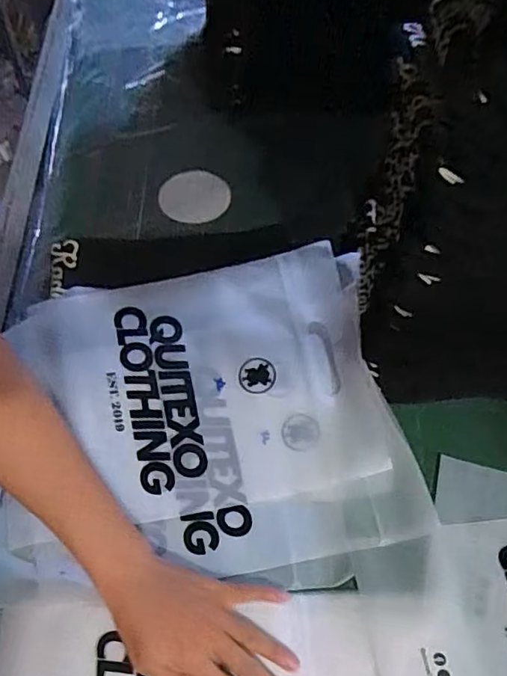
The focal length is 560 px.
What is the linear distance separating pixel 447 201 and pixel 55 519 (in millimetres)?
362

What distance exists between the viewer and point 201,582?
0.432m

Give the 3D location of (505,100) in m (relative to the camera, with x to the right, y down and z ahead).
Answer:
(0.143, -0.125, 0.396)

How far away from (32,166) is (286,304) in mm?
454

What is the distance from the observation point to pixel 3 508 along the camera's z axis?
0.493 m

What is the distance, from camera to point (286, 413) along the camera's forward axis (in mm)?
549

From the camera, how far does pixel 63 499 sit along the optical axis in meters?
0.399

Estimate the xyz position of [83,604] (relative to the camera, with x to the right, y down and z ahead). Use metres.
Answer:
(-0.150, 0.235, 0.438)

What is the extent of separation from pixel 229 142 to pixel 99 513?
2.014 ft

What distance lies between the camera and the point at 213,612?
1.370 ft

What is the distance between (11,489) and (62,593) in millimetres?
119

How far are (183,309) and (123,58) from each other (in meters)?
0.530

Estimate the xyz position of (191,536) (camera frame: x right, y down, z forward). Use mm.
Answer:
(-59, 188, 488)

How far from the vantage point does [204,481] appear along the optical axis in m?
0.518

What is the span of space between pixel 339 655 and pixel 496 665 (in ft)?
0.439

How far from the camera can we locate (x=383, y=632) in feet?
1.431

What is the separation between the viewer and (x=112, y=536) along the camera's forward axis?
41.0 cm

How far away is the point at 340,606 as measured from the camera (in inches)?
17.73
